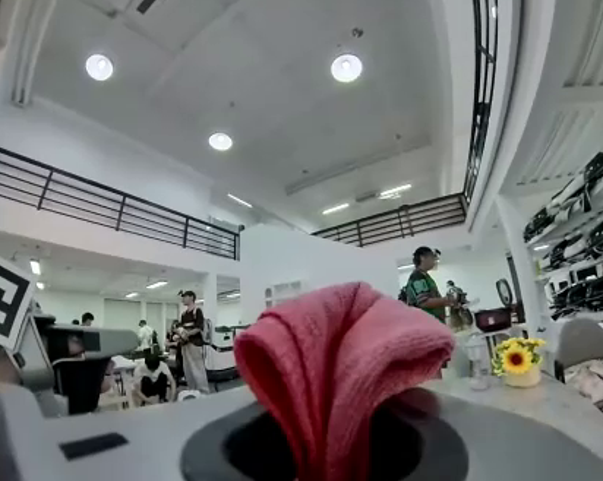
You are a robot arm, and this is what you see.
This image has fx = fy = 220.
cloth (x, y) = (x=334, y=372)
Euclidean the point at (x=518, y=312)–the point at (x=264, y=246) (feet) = 16.9
